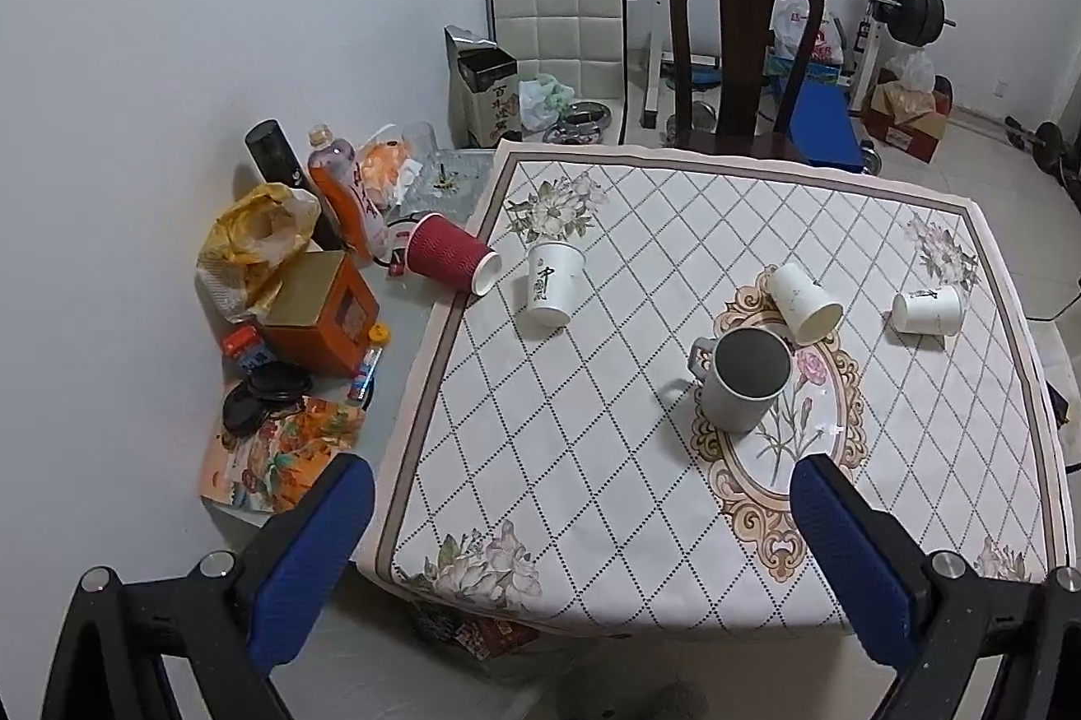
If this image were displayed normally, would the white cup near (806, 305) show up on the right or left half?
Answer: right
Splitting the photo down the middle, which half would be wrong to throw away if the orange box near (321, 317) is needed, left or right?
Answer: left
Which direction, left or right as seen in the image, should the grey mug be nudged to get it closer to the red cup near (444, 253)?
Answer: left
For an arm entering from the left edge of the camera's view, which of the white cup near (806, 305) or the red cup near (444, 253) is first in line?
Answer: the red cup
